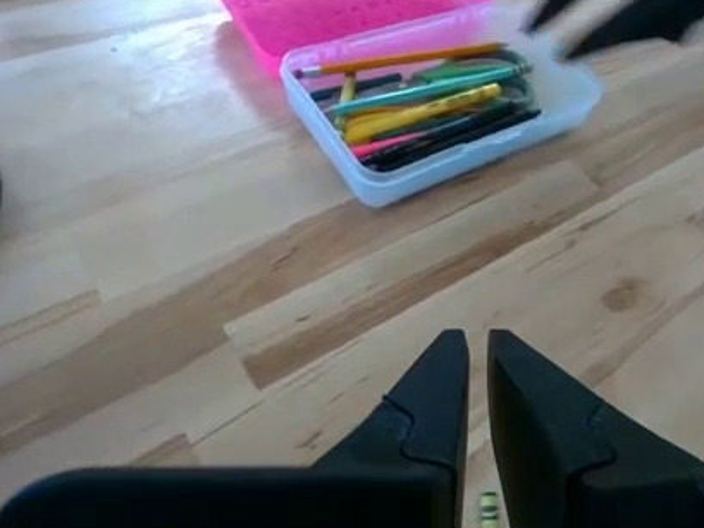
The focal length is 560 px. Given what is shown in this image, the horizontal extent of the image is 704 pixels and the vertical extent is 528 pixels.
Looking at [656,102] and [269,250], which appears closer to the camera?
[269,250]

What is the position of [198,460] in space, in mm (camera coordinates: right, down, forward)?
(-72, 94, 280)

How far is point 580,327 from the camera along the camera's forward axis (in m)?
0.329

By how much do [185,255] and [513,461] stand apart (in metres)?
0.293

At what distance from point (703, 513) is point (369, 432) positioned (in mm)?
40

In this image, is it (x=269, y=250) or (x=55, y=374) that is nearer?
(x=55, y=374)

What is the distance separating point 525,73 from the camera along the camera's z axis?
0.458 meters

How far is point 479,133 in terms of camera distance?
405 mm

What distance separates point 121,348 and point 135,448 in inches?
2.16

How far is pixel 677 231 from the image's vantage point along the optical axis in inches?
14.85

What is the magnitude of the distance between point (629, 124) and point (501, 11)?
0.166 metres

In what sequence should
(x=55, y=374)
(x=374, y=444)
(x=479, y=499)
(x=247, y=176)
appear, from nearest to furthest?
(x=374, y=444)
(x=479, y=499)
(x=55, y=374)
(x=247, y=176)

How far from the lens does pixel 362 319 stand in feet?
1.070

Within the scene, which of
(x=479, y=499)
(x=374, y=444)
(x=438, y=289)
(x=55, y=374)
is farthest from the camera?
(x=438, y=289)

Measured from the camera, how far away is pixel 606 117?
43.8 centimetres

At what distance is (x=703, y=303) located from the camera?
0.344m

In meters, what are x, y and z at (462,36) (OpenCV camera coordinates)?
(0.097, -0.199, 0.477)

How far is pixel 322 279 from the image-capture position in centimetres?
33.9

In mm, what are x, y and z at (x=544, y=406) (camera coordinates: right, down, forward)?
(25, 19, 70)

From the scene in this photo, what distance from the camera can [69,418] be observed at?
28.9 centimetres

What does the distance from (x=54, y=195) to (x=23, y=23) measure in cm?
17.1

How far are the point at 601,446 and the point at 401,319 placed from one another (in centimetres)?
26.8
